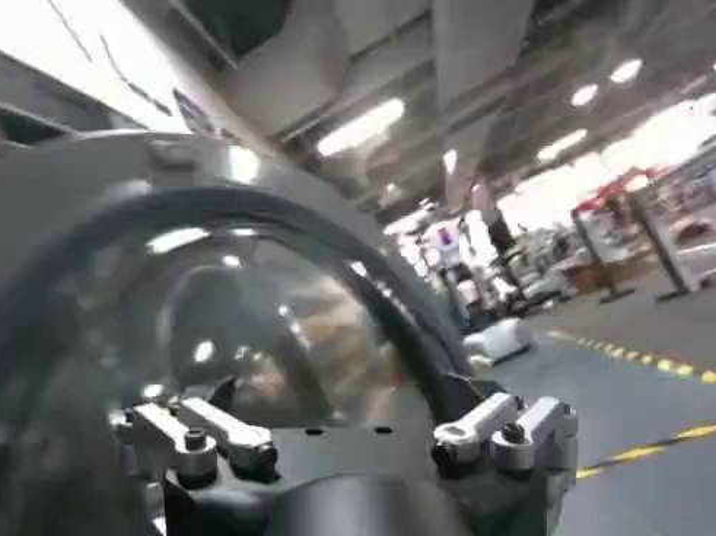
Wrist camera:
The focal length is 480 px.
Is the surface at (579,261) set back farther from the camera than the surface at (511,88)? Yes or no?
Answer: no
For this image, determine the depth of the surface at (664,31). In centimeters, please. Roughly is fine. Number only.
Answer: 602
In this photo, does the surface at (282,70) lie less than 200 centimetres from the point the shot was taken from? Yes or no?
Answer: no
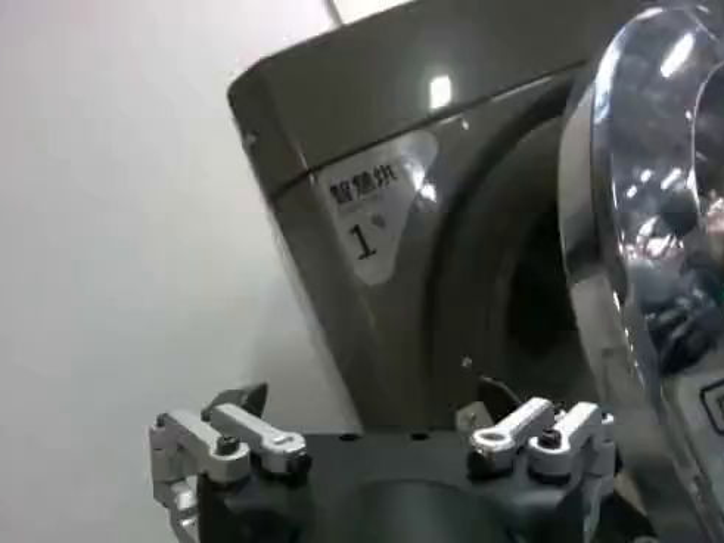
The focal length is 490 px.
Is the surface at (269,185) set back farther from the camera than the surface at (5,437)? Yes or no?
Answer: no
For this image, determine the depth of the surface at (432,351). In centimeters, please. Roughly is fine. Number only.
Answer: 44
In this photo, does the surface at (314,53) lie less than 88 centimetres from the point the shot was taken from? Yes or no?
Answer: yes
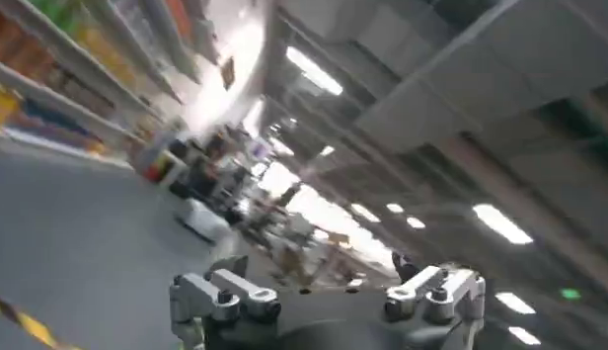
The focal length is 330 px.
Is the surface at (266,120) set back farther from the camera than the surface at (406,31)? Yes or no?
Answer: yes
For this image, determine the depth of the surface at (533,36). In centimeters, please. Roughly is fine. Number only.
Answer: 245
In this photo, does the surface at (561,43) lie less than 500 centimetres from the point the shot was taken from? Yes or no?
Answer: yes
